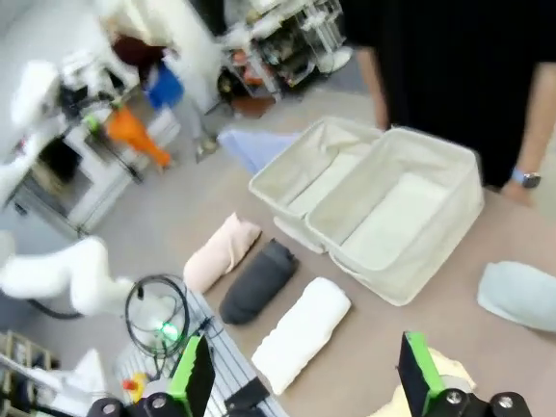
Question: How much is the width of the white towel located at [303, 331] (mm)?
Answer: 88

Question: How long is the white towel located at [303, 331] physically (mm)?
Answer: 211

Question: Is it the light blue towel located at [518, 293] or the white towel located at [303, 331] that's farther from the camera?
Answer: white towel

